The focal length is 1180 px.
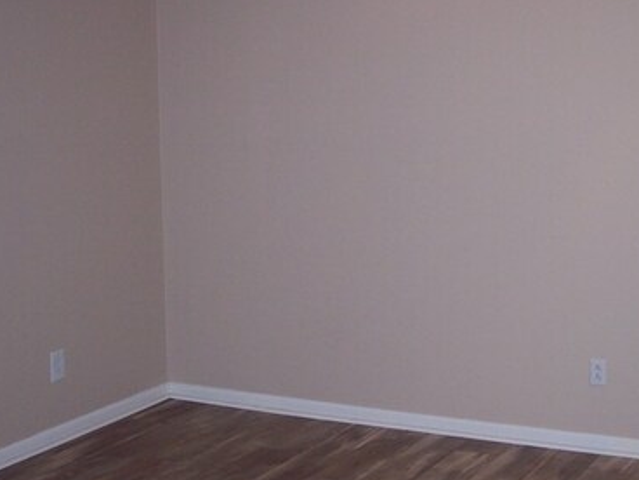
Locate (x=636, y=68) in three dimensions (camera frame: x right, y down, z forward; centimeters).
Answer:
(118, -64, 431)

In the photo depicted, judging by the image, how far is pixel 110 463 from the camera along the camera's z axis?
183 inches

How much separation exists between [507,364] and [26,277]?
1.92 m

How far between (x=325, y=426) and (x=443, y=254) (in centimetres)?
91

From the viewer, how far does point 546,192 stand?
14.9 feet

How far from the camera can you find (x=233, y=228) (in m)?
5.23

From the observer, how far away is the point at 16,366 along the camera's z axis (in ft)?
15.3

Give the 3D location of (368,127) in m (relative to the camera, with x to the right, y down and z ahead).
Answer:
(0.20, -0.46, 4.87)

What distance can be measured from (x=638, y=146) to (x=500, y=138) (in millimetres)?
545

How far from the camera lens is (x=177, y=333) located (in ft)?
17.8

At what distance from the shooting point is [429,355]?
193 inches

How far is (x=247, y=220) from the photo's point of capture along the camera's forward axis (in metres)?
5.20

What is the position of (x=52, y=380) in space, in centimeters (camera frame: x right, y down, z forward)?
(-106, 56, 484)

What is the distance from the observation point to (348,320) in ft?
16.5

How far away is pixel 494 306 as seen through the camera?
472cm

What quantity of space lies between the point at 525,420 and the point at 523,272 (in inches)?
23.8

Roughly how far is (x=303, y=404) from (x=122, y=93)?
155 cm

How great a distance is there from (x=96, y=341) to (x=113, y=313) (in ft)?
0.50
